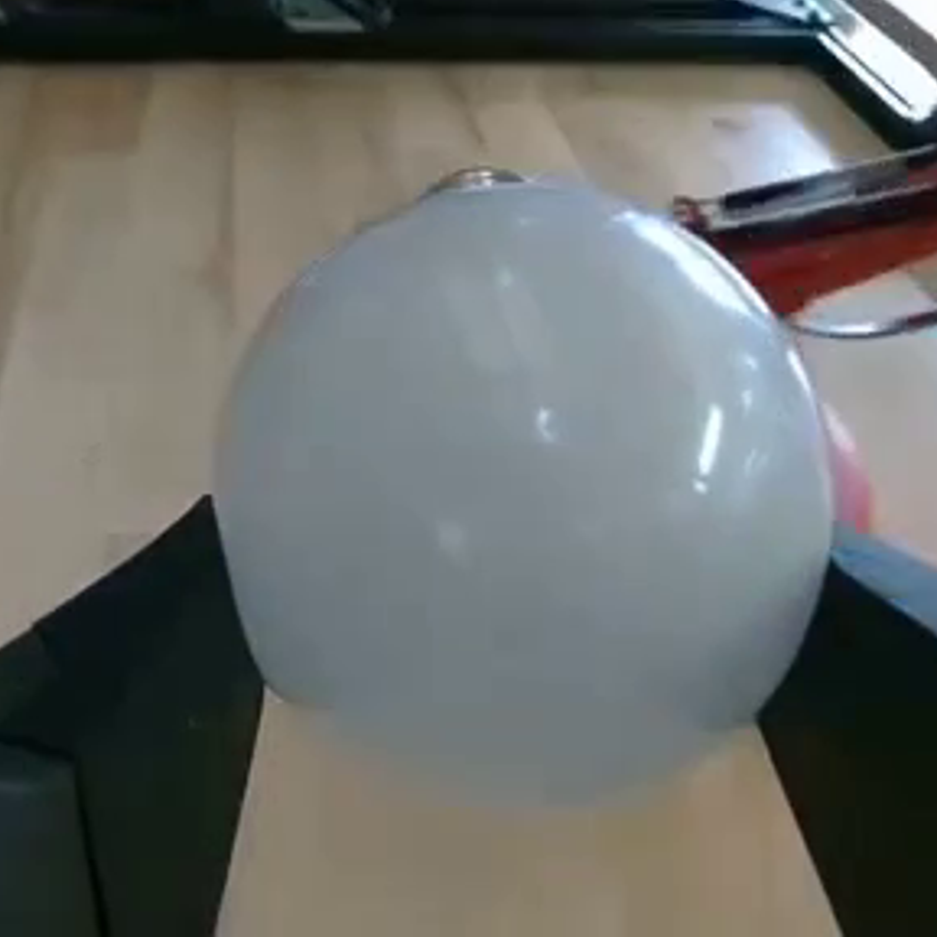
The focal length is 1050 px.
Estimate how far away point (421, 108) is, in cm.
59.1
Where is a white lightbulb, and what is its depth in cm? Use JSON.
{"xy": [522, 453], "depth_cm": 7.8}
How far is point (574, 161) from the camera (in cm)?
55.2
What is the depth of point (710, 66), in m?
0.663
